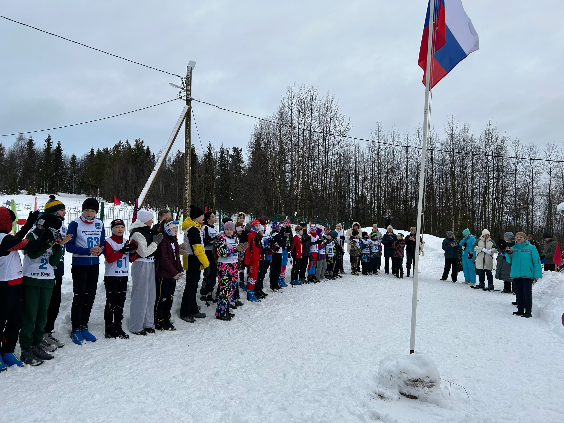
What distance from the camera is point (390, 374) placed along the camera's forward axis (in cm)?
356

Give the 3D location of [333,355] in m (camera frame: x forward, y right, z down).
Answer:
(4.53, 0.75, 2.09)

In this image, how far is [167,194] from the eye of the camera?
55125 millimetres

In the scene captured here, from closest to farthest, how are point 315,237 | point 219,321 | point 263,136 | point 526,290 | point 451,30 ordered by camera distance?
point 451,30
point 219,321
point 526,290
point 315,237
point 263,136

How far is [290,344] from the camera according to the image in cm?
491

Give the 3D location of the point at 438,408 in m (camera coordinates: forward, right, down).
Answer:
(3.18, 1.60, 2.01)

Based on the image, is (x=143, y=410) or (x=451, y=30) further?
(x=451, y=30)

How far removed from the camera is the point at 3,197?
39.3 m

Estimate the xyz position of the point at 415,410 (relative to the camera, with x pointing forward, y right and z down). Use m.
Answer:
(3.12, 1.33, 1.99)

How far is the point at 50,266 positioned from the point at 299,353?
3.68m

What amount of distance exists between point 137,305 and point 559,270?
1508 centimetres

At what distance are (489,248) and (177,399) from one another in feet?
39.9

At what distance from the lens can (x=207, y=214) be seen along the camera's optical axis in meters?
6.83

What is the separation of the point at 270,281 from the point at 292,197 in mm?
22988

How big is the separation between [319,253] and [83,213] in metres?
7.77

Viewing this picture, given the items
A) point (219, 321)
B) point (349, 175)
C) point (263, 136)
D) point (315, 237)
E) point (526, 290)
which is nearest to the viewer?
point (219, 321)

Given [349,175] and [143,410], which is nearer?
[143,410]

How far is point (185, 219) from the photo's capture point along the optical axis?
6191 mm

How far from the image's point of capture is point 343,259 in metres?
15.8

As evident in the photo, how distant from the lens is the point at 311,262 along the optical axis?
10852mm

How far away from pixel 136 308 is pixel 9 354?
164cm

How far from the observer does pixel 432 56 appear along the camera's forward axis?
4516mm
